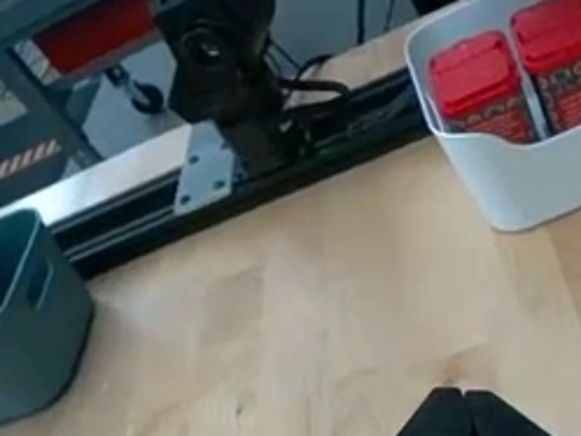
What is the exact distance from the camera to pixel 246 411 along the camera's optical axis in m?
0.439

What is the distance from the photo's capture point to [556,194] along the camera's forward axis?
40.9 centimetres

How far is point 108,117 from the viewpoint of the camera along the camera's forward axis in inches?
123.39

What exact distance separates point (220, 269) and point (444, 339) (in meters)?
0.206

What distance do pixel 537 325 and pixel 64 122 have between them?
228.2cm

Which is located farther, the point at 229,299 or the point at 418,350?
the point at 229,299

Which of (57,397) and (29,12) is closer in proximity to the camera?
(57,397)

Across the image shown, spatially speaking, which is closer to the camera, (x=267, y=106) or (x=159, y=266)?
(x=267, y=106)

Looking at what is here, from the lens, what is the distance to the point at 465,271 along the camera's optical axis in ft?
1.411

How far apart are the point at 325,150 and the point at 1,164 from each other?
312.4 centimetres

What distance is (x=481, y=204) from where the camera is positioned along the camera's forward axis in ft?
1.406

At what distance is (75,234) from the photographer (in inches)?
26.37

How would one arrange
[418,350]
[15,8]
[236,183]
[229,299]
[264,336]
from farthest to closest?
[15,8] > [236,183] > [229,299] > [264,336] > [418,350]

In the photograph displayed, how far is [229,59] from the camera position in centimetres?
50.6

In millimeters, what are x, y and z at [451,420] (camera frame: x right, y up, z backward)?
(20, -25, -89)

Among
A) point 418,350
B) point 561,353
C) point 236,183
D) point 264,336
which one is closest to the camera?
point 561,353

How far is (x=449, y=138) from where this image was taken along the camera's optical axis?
39.3 centimetres

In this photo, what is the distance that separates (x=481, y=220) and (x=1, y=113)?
380.4 centimetres

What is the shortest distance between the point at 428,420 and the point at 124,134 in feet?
9.693

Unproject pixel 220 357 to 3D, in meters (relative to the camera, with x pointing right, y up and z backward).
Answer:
(-0.044, -0.089, -0.484)

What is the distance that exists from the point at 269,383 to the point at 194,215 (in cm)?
18.8

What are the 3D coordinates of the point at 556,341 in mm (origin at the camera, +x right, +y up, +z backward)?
(133, -61, -361)

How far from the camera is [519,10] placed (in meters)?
0.468
